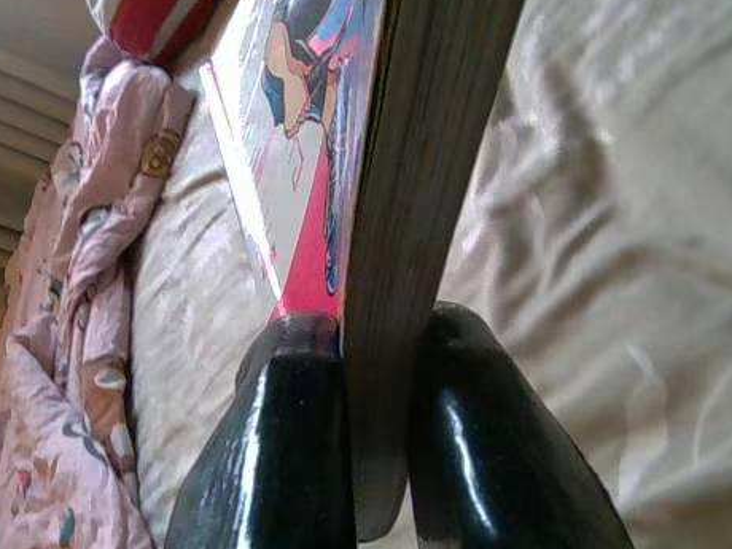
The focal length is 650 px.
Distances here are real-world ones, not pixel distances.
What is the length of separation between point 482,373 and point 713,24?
334 millimetres

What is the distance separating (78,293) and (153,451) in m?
0.316

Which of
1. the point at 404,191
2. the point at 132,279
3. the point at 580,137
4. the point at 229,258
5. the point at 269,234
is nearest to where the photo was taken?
the point at 404,191

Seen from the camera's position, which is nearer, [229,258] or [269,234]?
[269,234]

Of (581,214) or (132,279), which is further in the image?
(132,279)

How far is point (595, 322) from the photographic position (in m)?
0.313

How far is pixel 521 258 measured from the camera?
0.370m

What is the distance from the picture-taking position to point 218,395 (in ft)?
2.018

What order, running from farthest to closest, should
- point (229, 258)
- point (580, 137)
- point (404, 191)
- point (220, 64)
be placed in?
point (229, 258) > point (580, 137) > point (220, 64) > point (404, 191)

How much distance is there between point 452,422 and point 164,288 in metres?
0.804

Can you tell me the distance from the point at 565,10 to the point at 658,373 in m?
0.265

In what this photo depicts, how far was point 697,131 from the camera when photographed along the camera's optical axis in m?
0.308

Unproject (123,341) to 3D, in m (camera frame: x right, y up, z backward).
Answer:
(-0.325, -0.089, -0.838)

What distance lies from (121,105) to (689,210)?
0.874 metres

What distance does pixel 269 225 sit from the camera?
0.148m

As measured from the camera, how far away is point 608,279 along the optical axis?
0.317 meters

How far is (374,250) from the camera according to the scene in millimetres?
68

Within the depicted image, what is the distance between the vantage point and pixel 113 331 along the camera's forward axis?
2.762ft

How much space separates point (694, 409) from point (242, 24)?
0.758ft

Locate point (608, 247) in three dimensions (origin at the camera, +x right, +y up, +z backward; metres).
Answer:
(0.124, 0.014, -0.325)

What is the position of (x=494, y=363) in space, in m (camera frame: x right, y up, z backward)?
(0.014, -0.010, -0.071)

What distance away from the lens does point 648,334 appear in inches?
11.28
